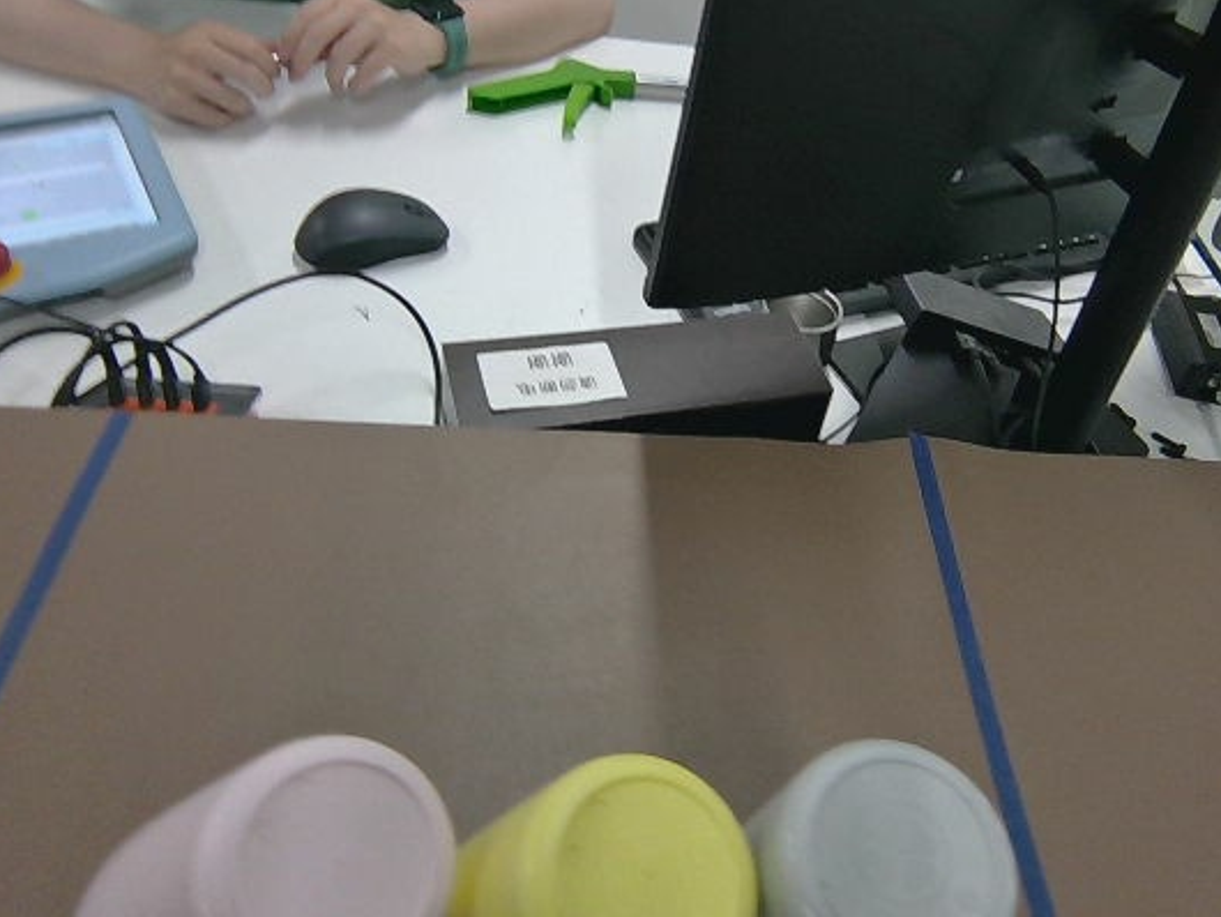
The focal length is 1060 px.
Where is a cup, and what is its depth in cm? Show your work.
Position in the image: (881, 825)
Opposite edges: (747, 828), (1003, 828)
Span in the image = 1003 - 747 = 256 px
Actual span ~ 6.0 cm
Depth = focal length * actual span / span in the image = 1060 * 6.0 / 256 = 24.8 cm
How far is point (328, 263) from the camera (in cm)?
77.0
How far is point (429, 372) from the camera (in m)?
0.711
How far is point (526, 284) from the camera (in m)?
0.795
